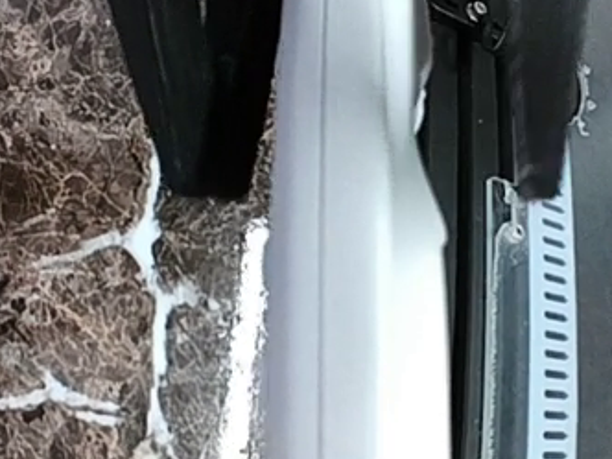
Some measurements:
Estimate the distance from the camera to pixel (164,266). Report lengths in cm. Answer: Pixel (164,266) sits about 24.5 cm away.
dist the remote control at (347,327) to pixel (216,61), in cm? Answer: Around 5.0 cm, point to point.
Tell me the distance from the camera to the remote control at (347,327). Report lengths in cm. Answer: Estimated at 6.5 cm.
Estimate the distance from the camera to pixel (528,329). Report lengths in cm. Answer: Its depth is about 31.5 cm.
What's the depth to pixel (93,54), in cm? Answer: Its depth is about 25.6 cm.
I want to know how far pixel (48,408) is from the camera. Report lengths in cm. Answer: That's 21.0 cm.
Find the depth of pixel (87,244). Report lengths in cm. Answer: It's 23.3 cm away.
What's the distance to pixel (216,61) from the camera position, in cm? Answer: 9.4 cm, roughly.
